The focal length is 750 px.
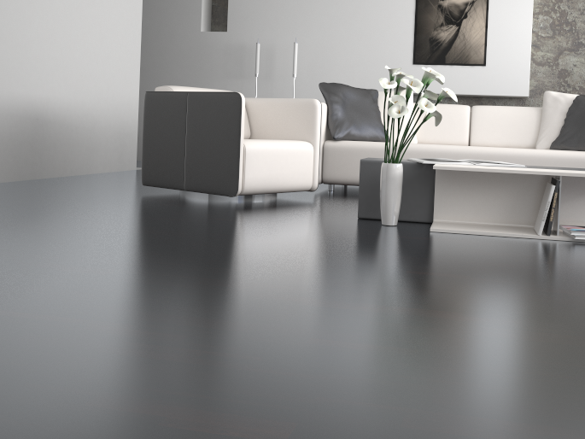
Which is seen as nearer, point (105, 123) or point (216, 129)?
point (216, 129)

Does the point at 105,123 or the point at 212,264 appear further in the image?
the point at 105,123

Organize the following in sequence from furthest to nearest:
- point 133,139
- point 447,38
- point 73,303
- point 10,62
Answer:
1. point 447,38
2. point 133,139
3. point 10,62
4. point 73,303

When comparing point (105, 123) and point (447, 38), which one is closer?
point (105, 123)

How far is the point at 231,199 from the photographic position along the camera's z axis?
4.64 m

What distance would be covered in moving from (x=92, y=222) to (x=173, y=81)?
17.1 ft

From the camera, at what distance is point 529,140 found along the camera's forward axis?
18.7 feet

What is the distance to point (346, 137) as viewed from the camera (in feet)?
18.2

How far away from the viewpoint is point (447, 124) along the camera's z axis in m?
5.86

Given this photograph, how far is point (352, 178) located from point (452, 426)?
14.1 feet

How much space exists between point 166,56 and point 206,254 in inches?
240

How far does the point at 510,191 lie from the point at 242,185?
1.54 m

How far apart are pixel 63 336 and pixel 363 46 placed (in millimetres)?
6579

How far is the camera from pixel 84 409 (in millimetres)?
1285

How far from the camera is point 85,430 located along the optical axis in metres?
1.20

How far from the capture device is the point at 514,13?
735 cm

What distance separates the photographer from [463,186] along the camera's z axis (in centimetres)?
380

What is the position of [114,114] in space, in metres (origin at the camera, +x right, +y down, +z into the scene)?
(-1.57, -0.93, 6.63)

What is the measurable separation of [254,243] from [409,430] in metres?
1.85

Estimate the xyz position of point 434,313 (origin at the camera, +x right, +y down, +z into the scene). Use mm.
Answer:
(375, 245, 2008)

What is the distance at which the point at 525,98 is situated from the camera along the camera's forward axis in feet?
25.2

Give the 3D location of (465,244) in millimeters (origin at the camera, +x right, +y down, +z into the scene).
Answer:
(740, 107, 3221)

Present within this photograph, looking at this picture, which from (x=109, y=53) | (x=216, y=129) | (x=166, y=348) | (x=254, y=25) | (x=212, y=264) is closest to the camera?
(x=166, y=348)
